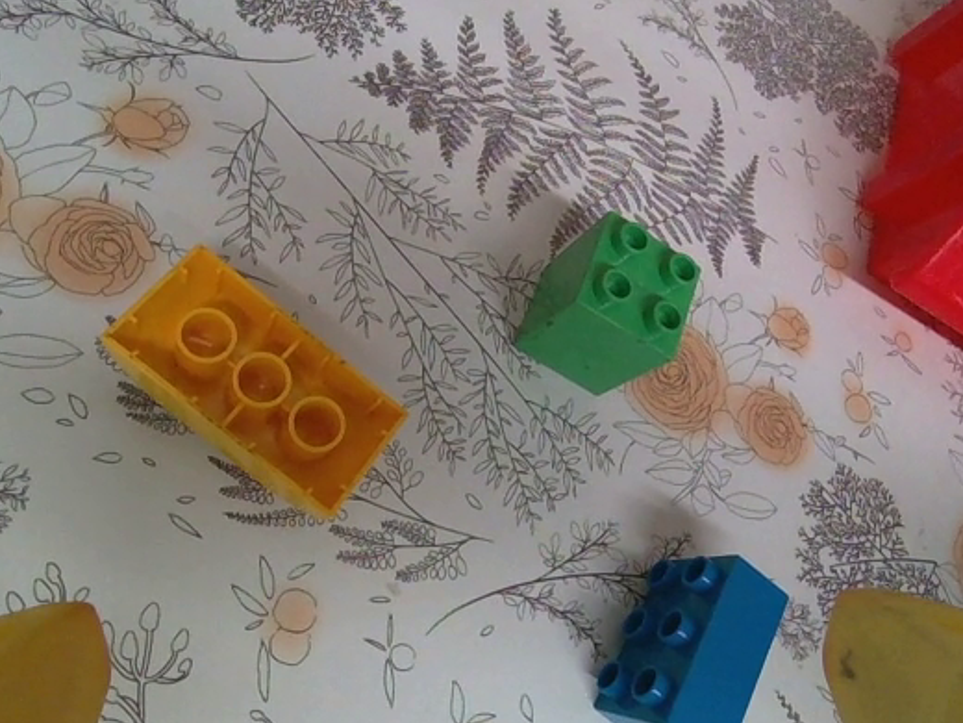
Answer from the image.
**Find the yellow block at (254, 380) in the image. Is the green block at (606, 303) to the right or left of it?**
right

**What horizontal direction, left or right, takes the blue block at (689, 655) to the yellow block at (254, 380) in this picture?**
left

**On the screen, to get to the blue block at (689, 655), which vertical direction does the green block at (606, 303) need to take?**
down

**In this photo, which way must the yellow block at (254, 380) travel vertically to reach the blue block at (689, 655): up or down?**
down

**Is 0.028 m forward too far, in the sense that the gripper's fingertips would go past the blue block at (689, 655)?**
no

